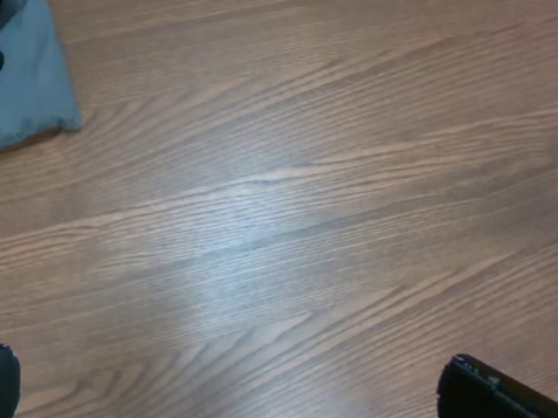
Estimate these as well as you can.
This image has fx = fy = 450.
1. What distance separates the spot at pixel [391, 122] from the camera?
562 mm
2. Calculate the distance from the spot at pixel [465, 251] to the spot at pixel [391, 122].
176 mm
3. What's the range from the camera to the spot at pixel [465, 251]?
544 mm
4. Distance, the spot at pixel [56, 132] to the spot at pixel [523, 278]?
563 mm
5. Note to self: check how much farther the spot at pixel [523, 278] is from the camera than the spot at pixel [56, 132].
75 mm
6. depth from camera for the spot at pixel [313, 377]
475 mm
